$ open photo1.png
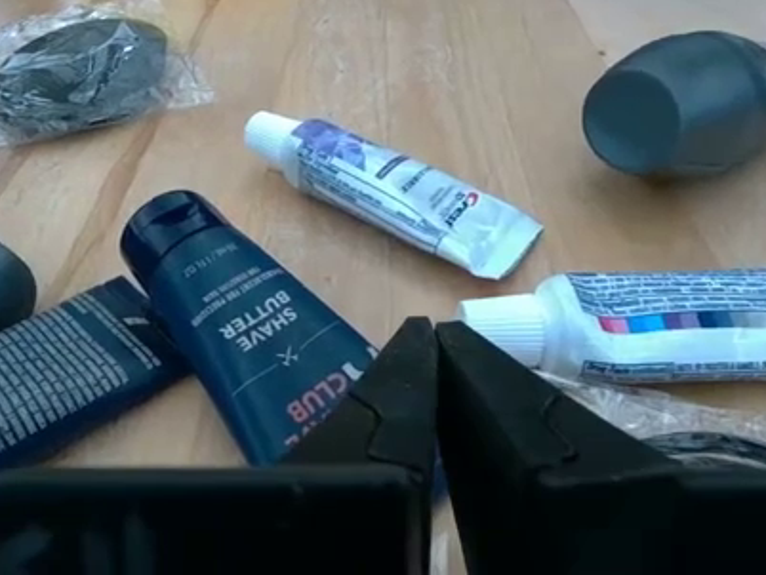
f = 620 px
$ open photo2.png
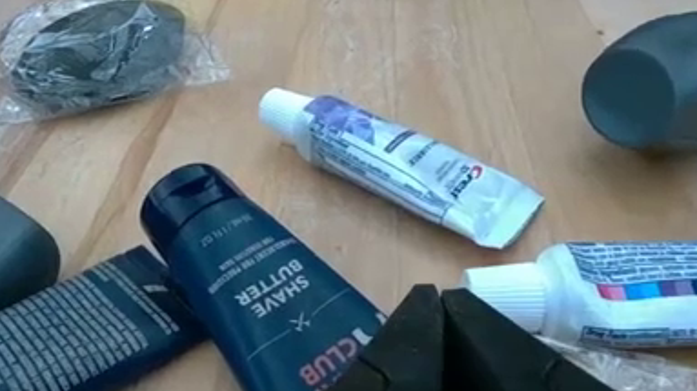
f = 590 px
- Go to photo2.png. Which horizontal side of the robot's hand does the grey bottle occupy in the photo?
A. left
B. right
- B
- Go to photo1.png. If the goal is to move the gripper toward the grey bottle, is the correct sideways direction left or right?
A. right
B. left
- A
